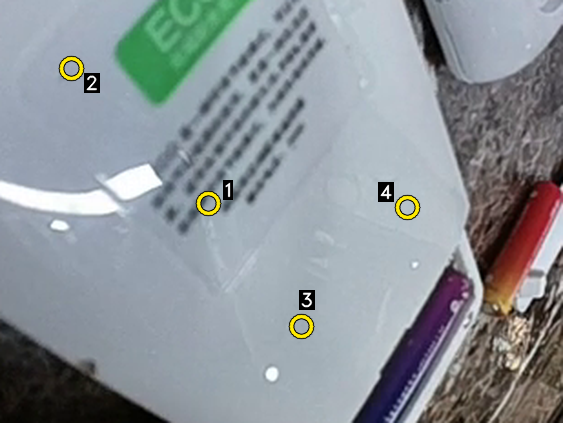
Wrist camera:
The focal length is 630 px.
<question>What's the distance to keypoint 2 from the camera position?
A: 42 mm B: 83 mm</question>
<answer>A</answer>
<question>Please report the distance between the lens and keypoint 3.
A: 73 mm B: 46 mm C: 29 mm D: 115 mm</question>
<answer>A</answer>
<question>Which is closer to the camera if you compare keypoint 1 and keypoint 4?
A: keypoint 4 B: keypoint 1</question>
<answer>B</answer>
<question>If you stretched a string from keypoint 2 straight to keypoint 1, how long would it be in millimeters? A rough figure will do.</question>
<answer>18 mm</answer>
